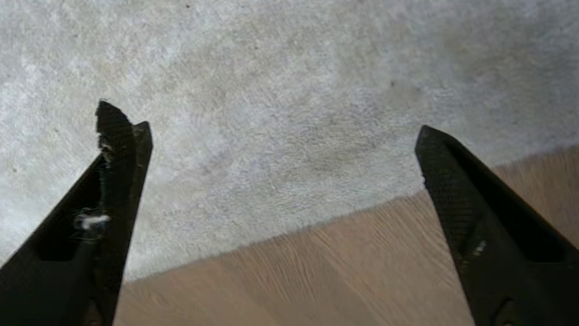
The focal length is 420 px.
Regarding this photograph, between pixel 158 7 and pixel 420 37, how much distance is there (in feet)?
0.616

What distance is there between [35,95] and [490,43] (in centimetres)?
37.9

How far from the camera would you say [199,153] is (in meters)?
0.381

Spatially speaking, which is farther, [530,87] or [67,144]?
[67,144]

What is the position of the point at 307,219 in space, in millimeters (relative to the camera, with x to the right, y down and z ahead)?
(17, 56, 421)

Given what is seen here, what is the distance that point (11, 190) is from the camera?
17.99 inches

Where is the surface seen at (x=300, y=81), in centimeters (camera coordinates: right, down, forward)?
(0.8, -6.3, 32.2)

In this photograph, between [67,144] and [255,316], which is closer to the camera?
[67,144]

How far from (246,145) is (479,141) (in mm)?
189

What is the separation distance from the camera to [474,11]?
27.6 centimetres

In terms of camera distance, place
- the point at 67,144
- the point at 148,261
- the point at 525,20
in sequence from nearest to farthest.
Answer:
the point at 525,20 → the point at 67,144 → the point at 148,261

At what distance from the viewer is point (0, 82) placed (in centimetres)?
36.1

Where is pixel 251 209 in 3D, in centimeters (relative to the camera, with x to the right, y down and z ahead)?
(-3.9, 4.7, 42.0)

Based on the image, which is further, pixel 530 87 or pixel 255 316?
pixel 255 316

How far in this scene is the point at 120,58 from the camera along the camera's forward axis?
1.071 ft

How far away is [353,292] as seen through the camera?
0.505m

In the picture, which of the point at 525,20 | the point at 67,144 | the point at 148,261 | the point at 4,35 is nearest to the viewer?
the point at 525,20

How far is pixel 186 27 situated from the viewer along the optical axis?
302mm

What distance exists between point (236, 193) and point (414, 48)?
8.24 inches

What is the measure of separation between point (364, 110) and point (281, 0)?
106mm

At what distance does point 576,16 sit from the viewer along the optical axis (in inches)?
10.69

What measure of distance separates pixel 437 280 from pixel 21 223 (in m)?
0.502

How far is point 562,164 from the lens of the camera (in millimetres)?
357
